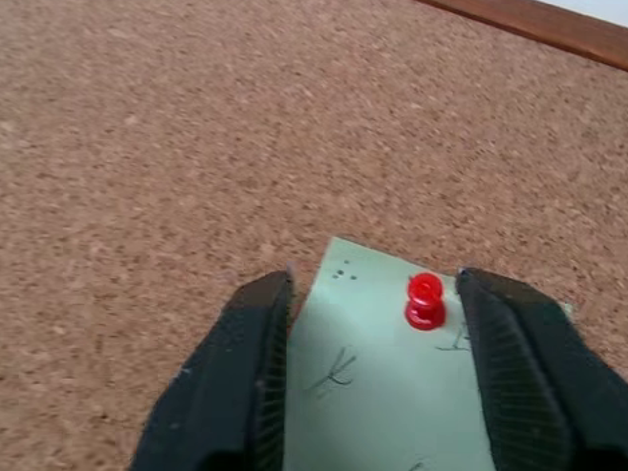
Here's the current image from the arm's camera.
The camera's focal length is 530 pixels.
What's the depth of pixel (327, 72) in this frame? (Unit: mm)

156 millimetres.

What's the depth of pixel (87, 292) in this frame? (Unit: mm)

115 millimetres.

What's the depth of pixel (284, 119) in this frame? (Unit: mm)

145 millimetres.

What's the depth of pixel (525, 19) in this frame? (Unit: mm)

164 millimetres.

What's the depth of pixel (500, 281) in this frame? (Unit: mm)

82 millimetres.

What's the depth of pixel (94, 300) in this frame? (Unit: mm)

114 millimetres.

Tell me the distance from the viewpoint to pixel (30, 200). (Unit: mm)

132 millimetres.

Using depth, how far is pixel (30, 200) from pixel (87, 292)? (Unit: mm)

35 millimetres.

